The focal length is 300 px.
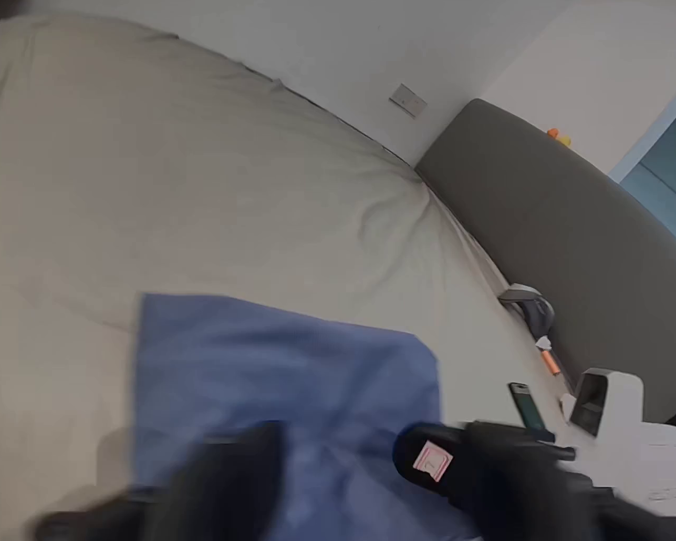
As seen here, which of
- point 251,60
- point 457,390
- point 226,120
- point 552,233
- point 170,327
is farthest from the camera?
point 251,60

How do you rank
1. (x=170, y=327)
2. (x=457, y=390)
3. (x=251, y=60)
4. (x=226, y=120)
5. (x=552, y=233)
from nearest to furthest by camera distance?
(x=170, y=327), (x=457, y=390), (x=226, y=120), (x=552, y=233), (x=251, y=60)

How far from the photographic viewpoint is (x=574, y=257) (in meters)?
0.675

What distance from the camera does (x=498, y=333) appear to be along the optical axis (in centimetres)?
54.0

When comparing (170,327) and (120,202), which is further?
(120,202)

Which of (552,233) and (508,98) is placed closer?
(552,233)

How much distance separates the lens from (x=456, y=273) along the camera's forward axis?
64.0 cm

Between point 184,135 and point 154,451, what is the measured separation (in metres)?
0.430

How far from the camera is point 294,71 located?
108.7 centimetres

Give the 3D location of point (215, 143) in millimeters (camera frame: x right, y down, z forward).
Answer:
(-199, -203, 431)

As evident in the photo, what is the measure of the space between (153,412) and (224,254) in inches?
6.78

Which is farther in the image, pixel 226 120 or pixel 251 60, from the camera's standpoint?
pixel 251 60

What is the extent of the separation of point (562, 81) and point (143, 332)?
1533 mm

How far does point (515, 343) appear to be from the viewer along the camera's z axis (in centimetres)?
56.5

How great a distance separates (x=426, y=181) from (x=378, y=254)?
3.399 ft

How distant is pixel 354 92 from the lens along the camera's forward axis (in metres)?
1.195

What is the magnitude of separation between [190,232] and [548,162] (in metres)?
1.072

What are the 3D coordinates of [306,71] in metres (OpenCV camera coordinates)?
(-0.154, -0.843, 1.097)

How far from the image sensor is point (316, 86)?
1.150 metres

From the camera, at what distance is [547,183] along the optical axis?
80.8cm

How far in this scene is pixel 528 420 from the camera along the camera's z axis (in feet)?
1.191

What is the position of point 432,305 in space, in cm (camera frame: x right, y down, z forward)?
(14.8, 5.4, 45.4)

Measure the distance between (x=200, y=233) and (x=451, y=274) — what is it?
19.85 inches
